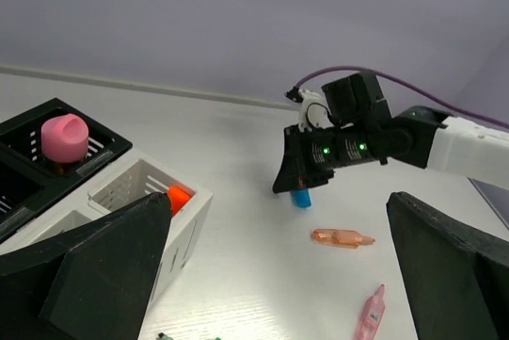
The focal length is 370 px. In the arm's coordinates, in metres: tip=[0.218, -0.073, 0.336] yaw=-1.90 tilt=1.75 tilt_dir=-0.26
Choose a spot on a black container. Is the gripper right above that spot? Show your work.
Black container: pixel (24, 186)
Spot straight below the gripper: below the image
Gap right in the image ≈ -0.181 m
Gap up in the image ≈ 0.142 m
Image right, in the arm's axes = (cos(yaw), sin(yaw)) = (cos(-1.90), sin(-1.90)) = (-0.323, -0.946)
Image up, in the arm's axes = (-sin(yaw), cos(yaw)) = (0.946, -0.323)
Move = gap right × image right + gap up × image up = -0.181 × (-0.323, -0.946) + 0.142 × (0.946, -0.323) = (0.193, 0.125) m
Target = tip + move = (0.218, -0.073) + (0.193, 0.125) = (0.411, 0.052) m
Distance to move = √(0.193² + 0.125²) = 0.230 m
Lined up (within 0.02 m)? 0.230 ≥ 0.02, so no
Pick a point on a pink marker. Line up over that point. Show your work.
Pink marker: pixel (374, 308)
Spot straight below the gripper: below the image
Gap right in the image ≈ 0.257 m
Gap up in the image ≈ 0.159 m
Image right, in the arm's axes = (cos(yaw), sin(yaw)) = (cos(-1.90), sin(-1.90)) = (-0.323, -0.946)
Image up, in the arm's axes = (-sin(yaw), cos(yaw)) = (0.946, -0.323)
Move = gap right × image right + gap up × image up = 0.257 × (-0.323, -0.946) + 0.159 × (0.946, -0.323) = (0.067, -0.294) m
Target = tip + move = (0.218, -0.073) + (0.067, -0.294) = (0.285, -0.367) m
Distance to move = √(0.067² + (-0.294)²) = 0.302 m
Lined up already (within 0.02 m)? 0.302 ≥ 0.02, so no
